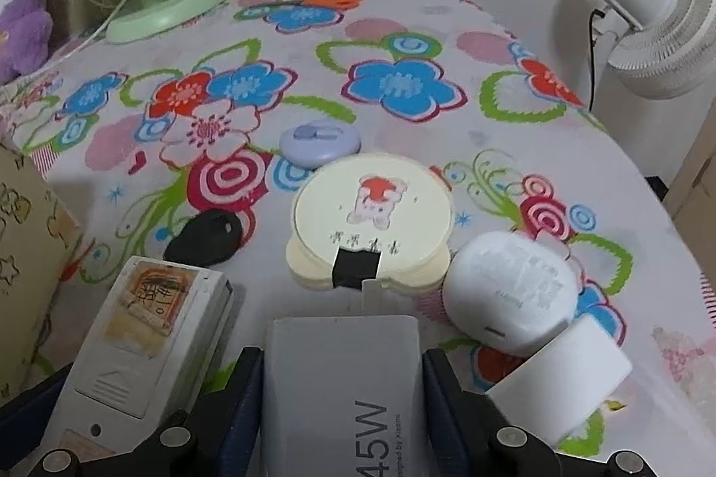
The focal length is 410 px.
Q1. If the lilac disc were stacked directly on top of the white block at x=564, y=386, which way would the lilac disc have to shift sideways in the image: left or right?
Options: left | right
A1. right

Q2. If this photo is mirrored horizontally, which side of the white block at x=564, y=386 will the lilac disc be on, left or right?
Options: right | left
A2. right

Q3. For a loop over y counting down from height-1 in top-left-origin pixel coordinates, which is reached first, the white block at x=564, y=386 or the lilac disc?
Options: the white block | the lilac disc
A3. the white block

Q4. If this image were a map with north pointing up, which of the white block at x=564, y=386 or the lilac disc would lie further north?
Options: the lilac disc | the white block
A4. the lilac disc

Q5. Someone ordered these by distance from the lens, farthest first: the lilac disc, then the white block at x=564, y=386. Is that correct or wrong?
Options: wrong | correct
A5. correct

